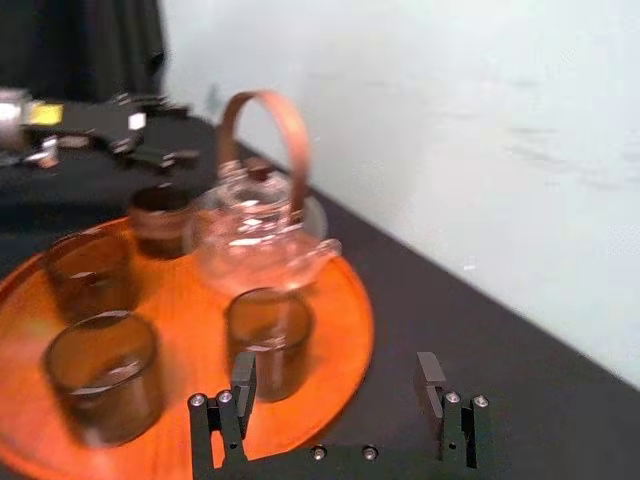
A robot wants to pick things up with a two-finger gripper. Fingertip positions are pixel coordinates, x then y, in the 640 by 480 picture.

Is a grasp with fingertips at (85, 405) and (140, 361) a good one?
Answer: No

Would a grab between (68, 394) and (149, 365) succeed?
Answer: No

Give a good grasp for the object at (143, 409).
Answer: [[31, 405], [176, 357]]

